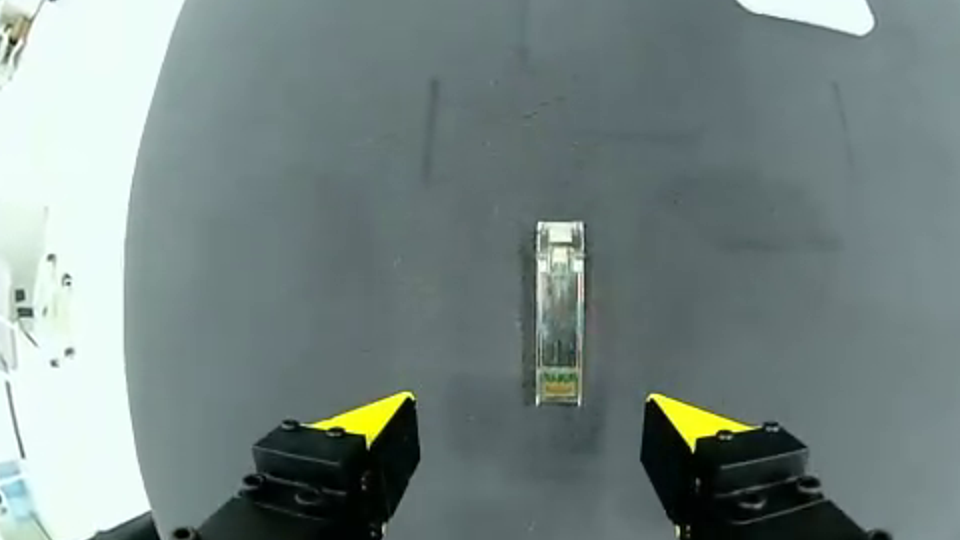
[request] Whats the length of the optical module
[reply] Roughly 5.8 cm.
[request] What distance is the optical module from the camera at?
[reply] I'd estimate 13.0 cm.
[request] Does the optical module fit in 3.5 cm of space side to side?
[reply] Yes.
